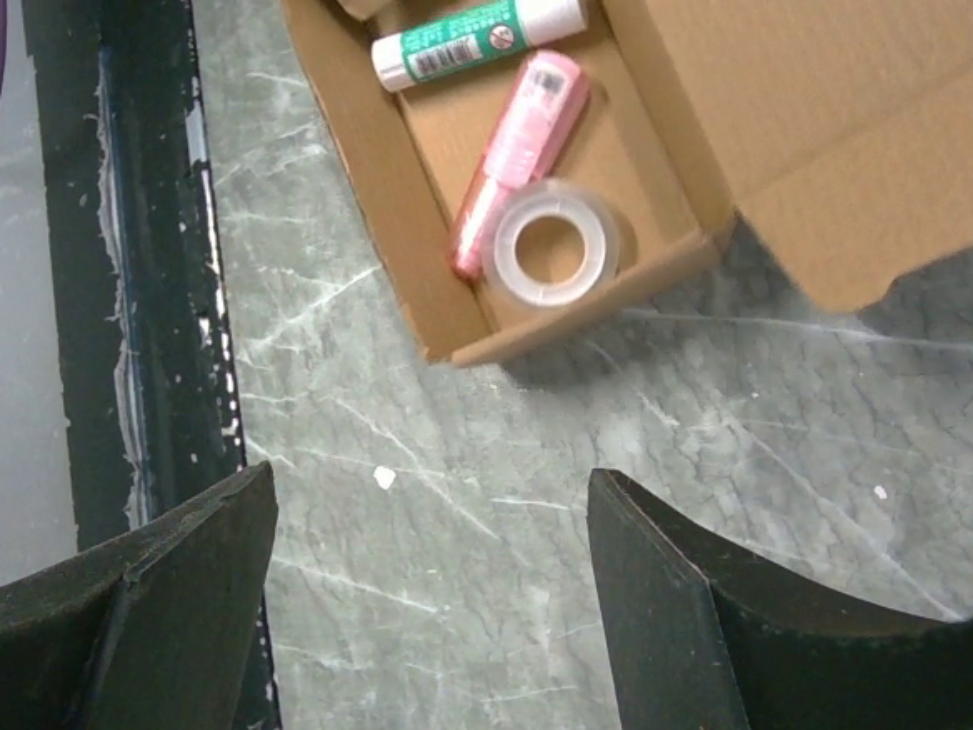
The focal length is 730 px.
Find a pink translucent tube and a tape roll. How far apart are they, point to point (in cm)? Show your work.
Pink translucent tube: pixel (532, 129), depth ≈ 26.6 cm
Tape roll: pixel (552, 199), depth ≈ 26.5 cm
Difference in the image plane ≈ 2.7 cm
Depth difference = 26.6 - 26.5 = 0.1 cm
Total distance = sqrt(difference in the image plane^2 + depth difference^2) = sqrt(2.7^2 + 0.1^2) = 2.7 cm
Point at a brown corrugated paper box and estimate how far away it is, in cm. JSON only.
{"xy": [900, 125], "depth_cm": 16.4}
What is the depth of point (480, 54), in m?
0.271
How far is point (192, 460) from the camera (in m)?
0.351
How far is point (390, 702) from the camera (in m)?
0.295
